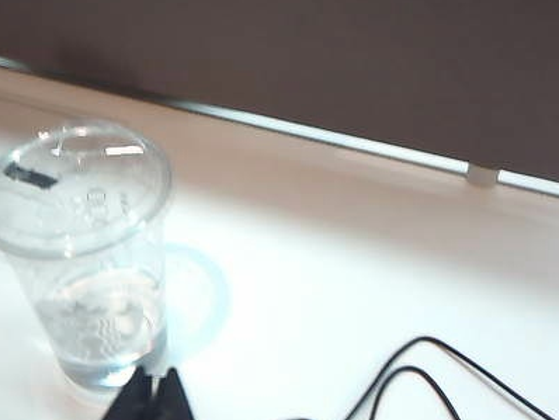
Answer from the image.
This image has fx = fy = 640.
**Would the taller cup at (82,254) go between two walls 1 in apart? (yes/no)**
No

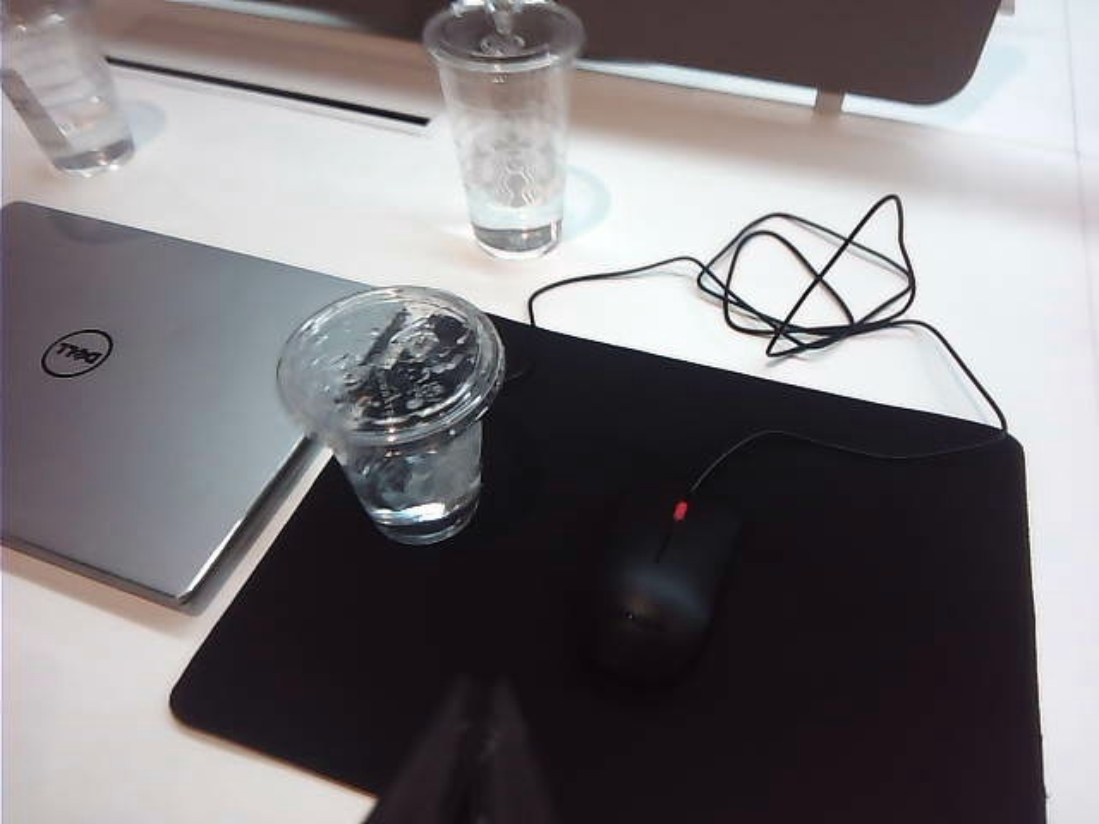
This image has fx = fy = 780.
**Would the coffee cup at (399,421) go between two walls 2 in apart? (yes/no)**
No

